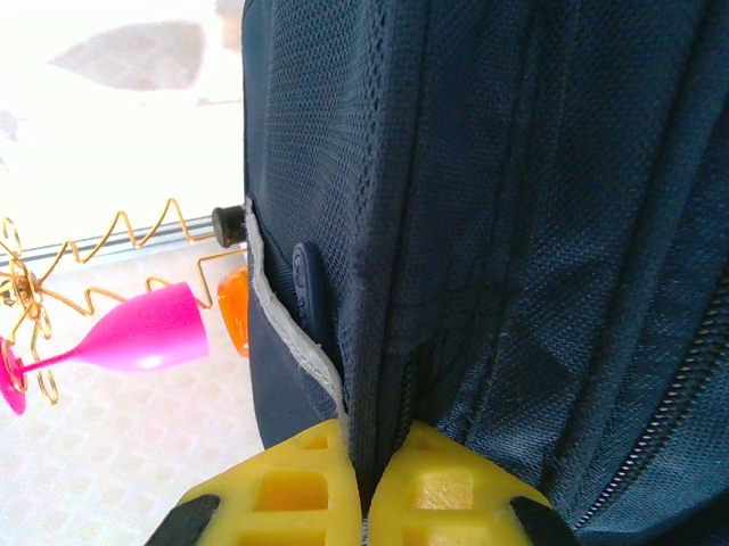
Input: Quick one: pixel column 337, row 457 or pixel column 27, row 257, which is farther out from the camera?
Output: Pixel column 27, row 257
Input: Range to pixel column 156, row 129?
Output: 23.8 inches
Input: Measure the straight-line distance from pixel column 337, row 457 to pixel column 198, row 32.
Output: 21.5 inches
